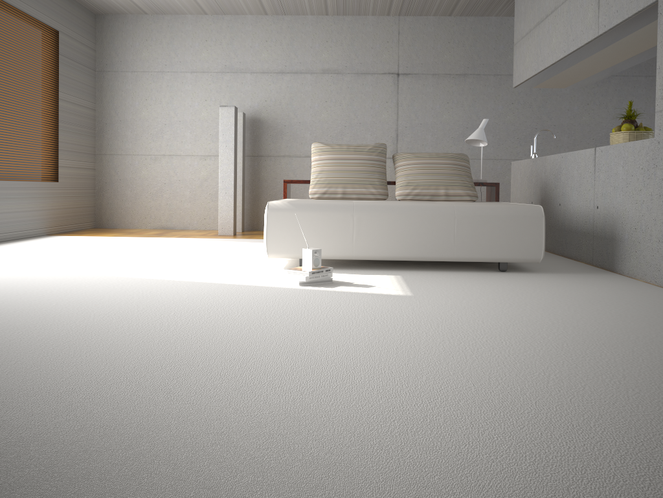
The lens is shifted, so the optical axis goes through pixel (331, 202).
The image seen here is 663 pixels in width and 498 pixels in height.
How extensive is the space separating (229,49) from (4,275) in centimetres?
526

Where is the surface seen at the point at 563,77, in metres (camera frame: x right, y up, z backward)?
(2.70, 1.46, -6.66)

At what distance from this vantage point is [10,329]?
2472 mm

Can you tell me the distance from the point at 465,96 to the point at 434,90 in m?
0.46

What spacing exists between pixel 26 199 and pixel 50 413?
5823 millimetres

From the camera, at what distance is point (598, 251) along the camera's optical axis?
4.82m

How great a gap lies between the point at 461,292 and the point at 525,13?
15.3 feet

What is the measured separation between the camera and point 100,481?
1.21 m

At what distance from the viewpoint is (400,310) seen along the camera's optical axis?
296 cm

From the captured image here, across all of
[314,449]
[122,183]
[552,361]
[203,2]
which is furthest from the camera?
[122,183]

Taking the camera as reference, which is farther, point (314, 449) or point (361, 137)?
point (361, 137)

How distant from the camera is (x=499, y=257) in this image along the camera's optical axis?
4.36m

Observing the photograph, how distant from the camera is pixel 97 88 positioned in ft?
27.7

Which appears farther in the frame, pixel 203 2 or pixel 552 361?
pixel 203 2

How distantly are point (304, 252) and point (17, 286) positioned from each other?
1.78m

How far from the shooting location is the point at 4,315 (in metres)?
2.73

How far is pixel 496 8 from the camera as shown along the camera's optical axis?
7871 mm

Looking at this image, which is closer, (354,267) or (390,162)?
(354,267)

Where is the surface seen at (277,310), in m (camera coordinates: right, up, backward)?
(-0.28, -0.55, -2.92)

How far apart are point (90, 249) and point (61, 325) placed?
10.9ft

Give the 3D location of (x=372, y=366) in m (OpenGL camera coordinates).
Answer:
(0.15, -0.58, -2.02)

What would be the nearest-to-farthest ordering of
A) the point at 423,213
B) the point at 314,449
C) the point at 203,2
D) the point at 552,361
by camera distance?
the point at 314,449
the point at 552,361
the point at 423,213
the point at 203,2

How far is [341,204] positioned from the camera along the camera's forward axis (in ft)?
14.5
